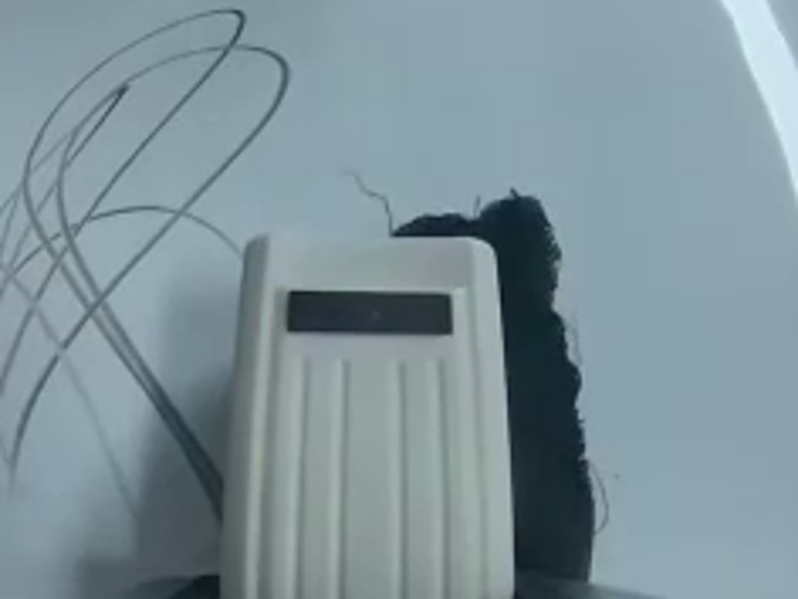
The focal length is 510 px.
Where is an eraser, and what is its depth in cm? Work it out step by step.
Location: (366, 509)
Opposite edges: (224, 527), (512, 527)
Size in the image = 512 - 224 = 288 px
Real size ≈ 5.2 cm
Distance = focal length * real size / size in the image = 510 * 5.2 / 288 = 9.2 cm
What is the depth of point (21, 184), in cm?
17.2
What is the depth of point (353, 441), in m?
0.091
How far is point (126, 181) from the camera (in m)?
0.165
